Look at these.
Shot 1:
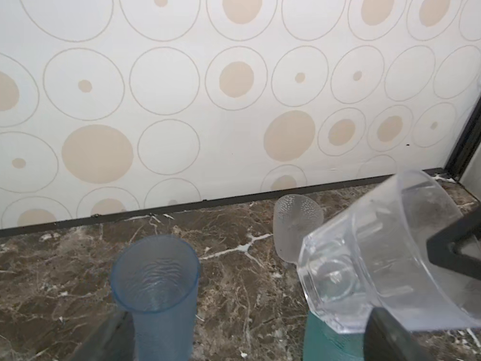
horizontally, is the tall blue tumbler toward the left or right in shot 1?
left
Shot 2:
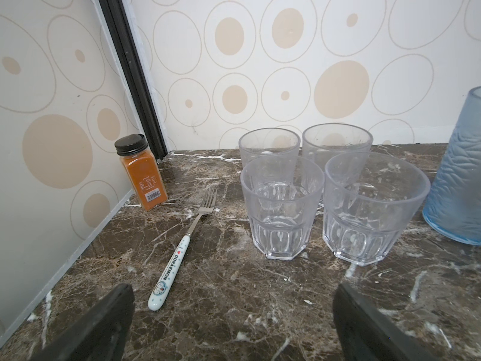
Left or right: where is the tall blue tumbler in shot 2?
right
